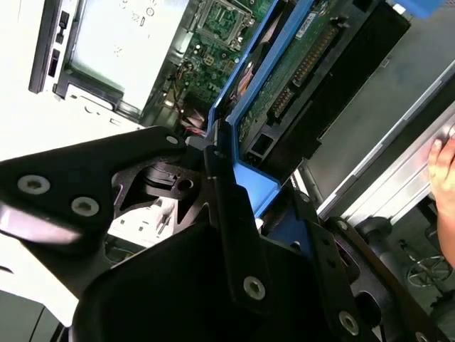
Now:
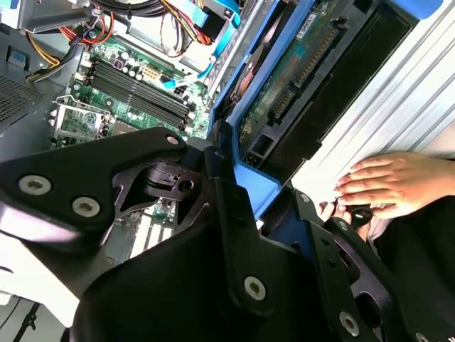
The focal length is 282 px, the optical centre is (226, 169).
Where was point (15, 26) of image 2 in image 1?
out of view
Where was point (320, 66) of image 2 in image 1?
moved
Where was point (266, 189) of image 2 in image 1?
moved
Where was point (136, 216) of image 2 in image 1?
hidden
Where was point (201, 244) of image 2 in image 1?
on the gripper
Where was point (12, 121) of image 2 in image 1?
out of view
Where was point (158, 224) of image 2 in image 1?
hidden
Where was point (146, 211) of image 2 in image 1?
hidden
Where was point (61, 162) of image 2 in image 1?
on the gripper
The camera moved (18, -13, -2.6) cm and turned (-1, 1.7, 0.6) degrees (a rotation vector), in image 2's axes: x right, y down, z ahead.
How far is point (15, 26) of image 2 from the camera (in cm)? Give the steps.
In image 1: out of view, so can't triangulate
Depth by eye ≈ 20.1 cm
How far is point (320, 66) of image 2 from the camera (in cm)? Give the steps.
In image 1: it moved, so can't triangulate
Depth by eye ≈ 10.8 cm
